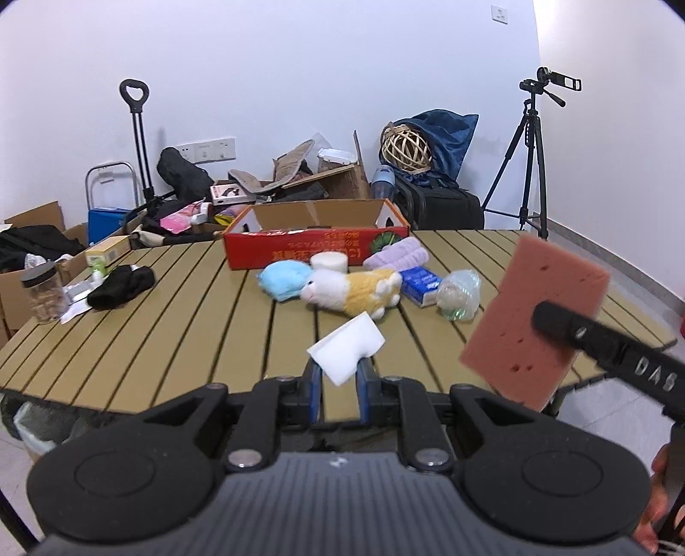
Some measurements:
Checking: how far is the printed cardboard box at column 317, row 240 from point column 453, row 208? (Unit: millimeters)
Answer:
585
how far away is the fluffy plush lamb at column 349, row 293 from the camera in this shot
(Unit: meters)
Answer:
0.40
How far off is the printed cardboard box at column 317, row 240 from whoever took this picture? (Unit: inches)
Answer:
22
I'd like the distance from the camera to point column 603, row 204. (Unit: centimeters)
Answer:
178
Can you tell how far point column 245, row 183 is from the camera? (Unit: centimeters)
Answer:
89
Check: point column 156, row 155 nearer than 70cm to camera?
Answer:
No
